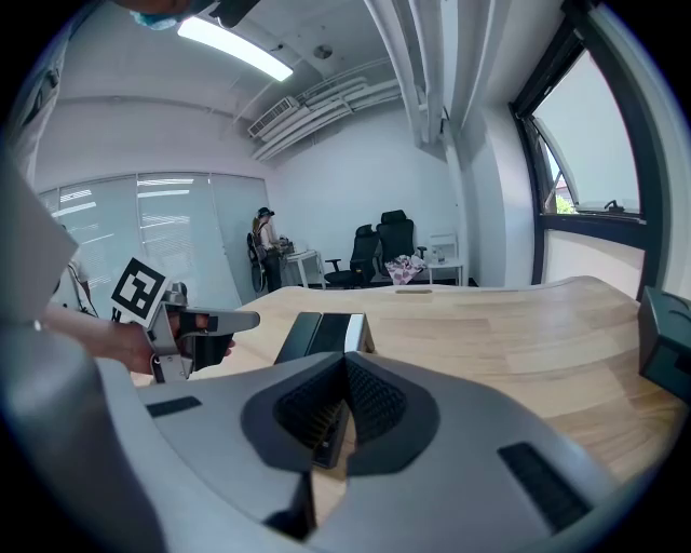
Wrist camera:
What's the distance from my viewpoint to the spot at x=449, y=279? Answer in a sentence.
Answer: The image puts the spot at x=449, y=279 at a depth of 2.11 meters.
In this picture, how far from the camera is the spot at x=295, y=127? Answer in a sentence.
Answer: Measured from the camera, the spot at x=295, y=127 is 1.95 meters away.
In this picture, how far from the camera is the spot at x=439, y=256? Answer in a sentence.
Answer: By my estimate, the spot at x=439, y=256 is 1.74 meters from the camera.
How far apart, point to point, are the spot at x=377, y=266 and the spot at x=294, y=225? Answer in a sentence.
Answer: From the spot at x=377, y=266 to the spot at x=294, y=225 it is 1.80 meters.
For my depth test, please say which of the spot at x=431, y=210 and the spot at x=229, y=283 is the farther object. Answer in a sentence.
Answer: When the spot at x=431, y=210 and the spot at x=229, y=283 are compared by camera distance, the farther is the spot at x=229, y=283.
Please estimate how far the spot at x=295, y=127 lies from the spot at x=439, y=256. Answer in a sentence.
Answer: distance from the spot at x=295, y=127 to the spot at x=439, y=256 is roughly 2.74 meters
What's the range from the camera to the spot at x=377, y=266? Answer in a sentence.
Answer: The distance between the lens and the spot at x=377, y=266 is 2.21 meters.
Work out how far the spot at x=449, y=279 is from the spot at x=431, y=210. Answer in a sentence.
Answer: As the crow flies, the spot at x=449, y=279 to the spot at x=431, y=210 is 1.00 meters.
